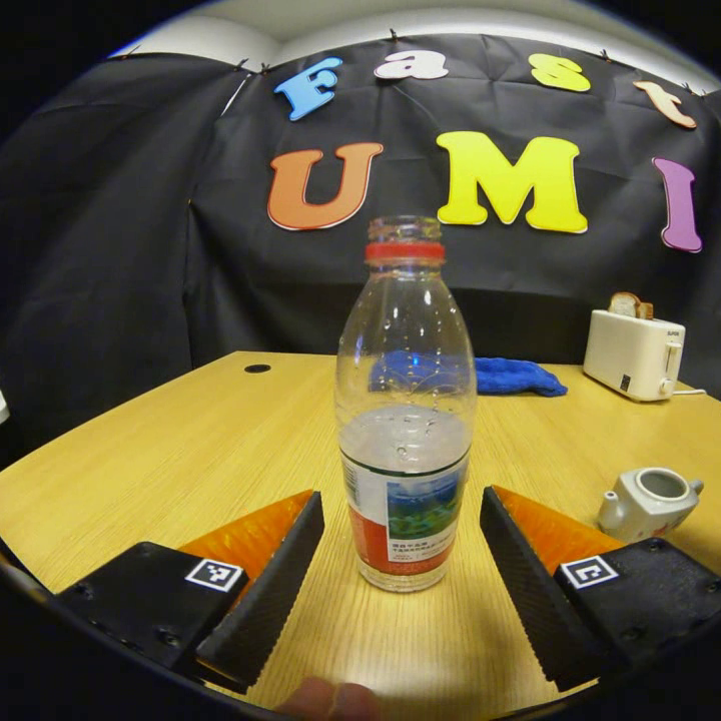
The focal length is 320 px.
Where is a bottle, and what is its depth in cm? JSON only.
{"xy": [406, 358], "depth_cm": 10.3}
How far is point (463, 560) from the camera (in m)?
0.168
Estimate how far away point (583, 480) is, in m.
0.249
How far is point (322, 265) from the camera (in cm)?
65.5
